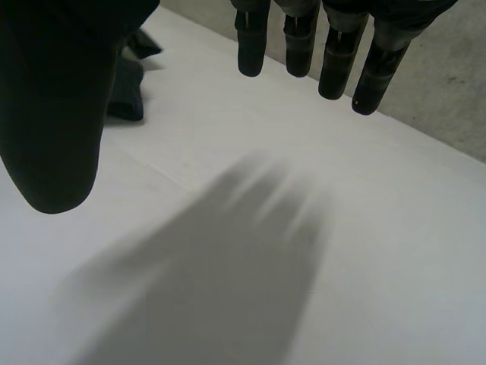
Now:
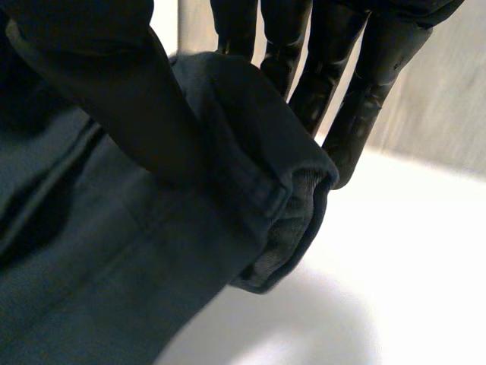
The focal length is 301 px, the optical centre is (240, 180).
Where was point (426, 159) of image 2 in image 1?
[278, 54]
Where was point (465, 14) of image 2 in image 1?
out of view
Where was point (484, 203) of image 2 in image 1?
[302, 86]
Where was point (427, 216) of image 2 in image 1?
[263, 86]
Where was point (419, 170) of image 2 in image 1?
[271, 61]
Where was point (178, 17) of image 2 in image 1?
out of view
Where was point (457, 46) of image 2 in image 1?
out of view
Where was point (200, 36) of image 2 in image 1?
out of view
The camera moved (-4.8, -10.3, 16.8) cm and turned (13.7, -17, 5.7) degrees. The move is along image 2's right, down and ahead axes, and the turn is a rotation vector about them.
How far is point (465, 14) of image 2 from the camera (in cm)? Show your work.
Same point in image 1: out of view, so can't triangulate
Depth by eye ≈ 42.2 cm
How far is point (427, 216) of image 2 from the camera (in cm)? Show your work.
Same point in image 1: (263, 86)
Lens distortion: small
With the camera's turn undone = (263, 86) rotated by (-13.7, 17, -5.7) degrees = (348, 151)
Disparity in x = 348 − 427 = -79 px
Pixels from centre = 348 − 240 = 108 px
Depth = (focal length × move right − pixels from centre × move ahead) / disparity = (301 × (-4.8) − 108 × 16.8) / (-79) = (-1444.8 − 1814.4) / (-79) = -3259.2 / (-79) = 41.3 cm
